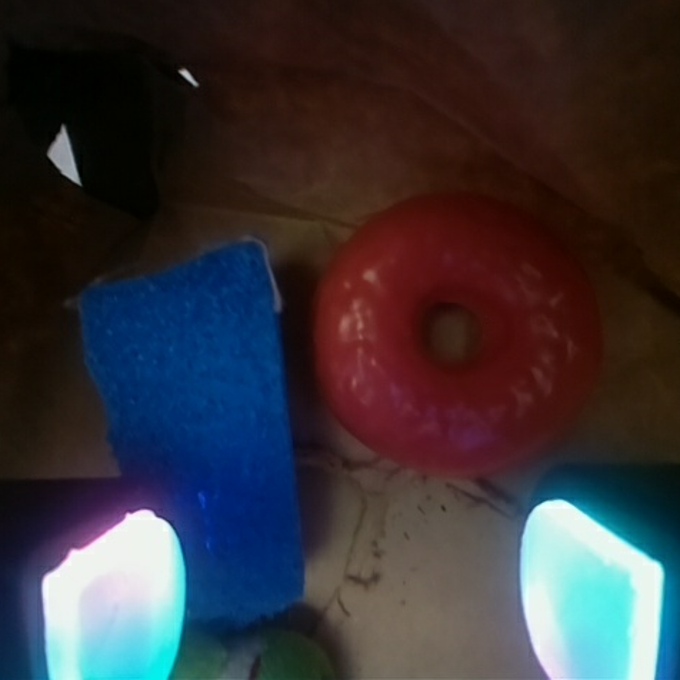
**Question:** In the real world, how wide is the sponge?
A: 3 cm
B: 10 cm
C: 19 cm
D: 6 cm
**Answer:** A

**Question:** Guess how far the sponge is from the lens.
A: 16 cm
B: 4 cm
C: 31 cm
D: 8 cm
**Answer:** D

